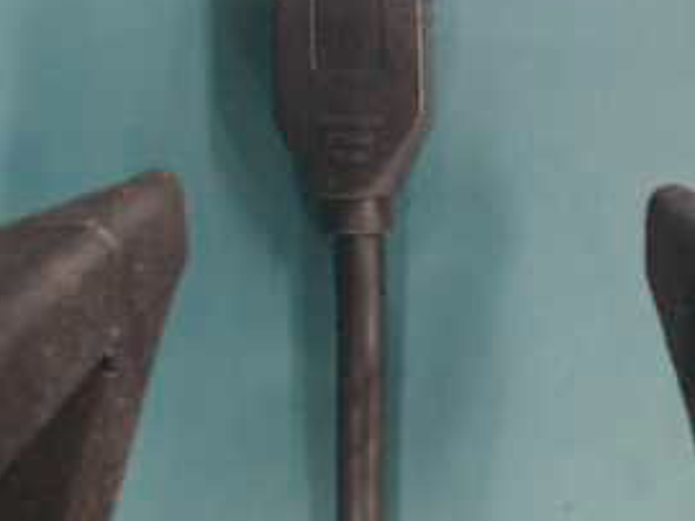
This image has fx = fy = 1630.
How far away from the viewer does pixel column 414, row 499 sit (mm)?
190 millimetres.
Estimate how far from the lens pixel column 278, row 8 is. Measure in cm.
17.8 centimetres.
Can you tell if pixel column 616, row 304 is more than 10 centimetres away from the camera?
Yes.
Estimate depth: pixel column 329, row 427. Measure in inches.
7.5 inches.
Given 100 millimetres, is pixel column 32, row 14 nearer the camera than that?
No.
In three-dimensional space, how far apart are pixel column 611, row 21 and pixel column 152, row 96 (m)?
0.053 metres.
